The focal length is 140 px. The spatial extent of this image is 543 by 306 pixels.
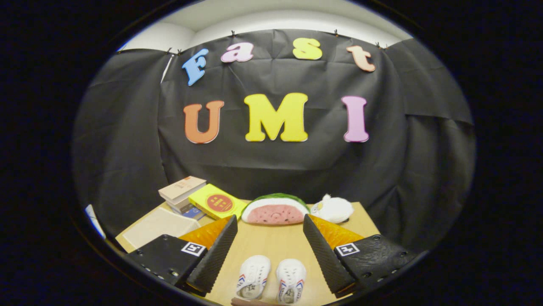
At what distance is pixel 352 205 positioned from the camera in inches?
24.82

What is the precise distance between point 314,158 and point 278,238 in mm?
494

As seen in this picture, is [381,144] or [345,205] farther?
[381,144]

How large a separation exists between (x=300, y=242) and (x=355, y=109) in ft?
2.61

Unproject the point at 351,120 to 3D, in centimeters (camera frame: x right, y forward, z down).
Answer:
(42.4, 65.4, -23.3)

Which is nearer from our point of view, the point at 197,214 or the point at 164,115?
the point at 197,214

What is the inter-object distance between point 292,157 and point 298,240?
18.88 inches

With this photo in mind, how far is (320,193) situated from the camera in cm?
76.4

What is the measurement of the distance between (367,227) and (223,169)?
0.87 metres

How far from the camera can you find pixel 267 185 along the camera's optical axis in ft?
2.58

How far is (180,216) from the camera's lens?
319 mm

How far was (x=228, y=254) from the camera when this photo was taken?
1.074 ft

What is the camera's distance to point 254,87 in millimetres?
685

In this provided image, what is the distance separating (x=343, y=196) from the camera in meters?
0.75

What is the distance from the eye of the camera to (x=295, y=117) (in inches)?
27.37

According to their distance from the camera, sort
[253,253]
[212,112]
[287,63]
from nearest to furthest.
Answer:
[253,253] < [287,63] < [212,112]

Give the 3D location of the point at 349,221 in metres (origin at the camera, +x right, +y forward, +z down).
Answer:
(0.348, 0.501, 0.347)
